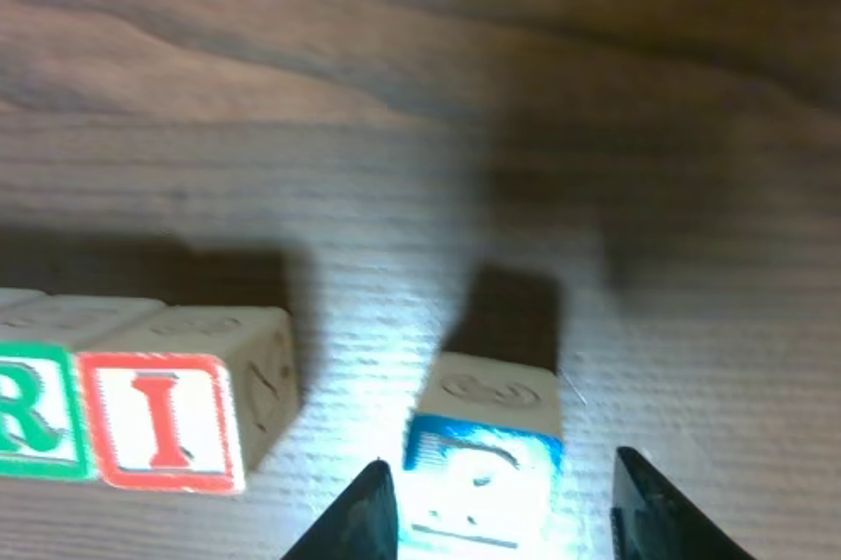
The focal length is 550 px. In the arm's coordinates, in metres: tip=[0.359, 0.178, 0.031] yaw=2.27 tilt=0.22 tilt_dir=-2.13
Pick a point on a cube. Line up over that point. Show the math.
Cube: pixel (188, 378)
Where the gripper would land: (492, 477)
Offset right in the picture ≈ -0.058 m
Offset up in the picture ≈ 0.018 m
Picture right, in the arm's axes = (cos(yaw), sin(yaw)) = (cos(2.27), sin(2.27)) = (-0.644, 0.765)
Picture up, in the arm's axes = (-sin(yaw), cos(yaw)) = (-0.765, -0.644)
Move = offset right · picture right + offset up · picture up = -0.058 · (-0.644, 0.765) + 0.018 · (-0.765, -0.644) = (0.024, -0.056) m
New position = tip + move = (0.359, 0.178) + (0.024, -0.056) = (0.383, 0.122) m
Distance to move = √(0.024² + (-0.056)²) = 0.061 m
Already lined up (within 0.02 m)? 0.061 ≥ 0.02, so no
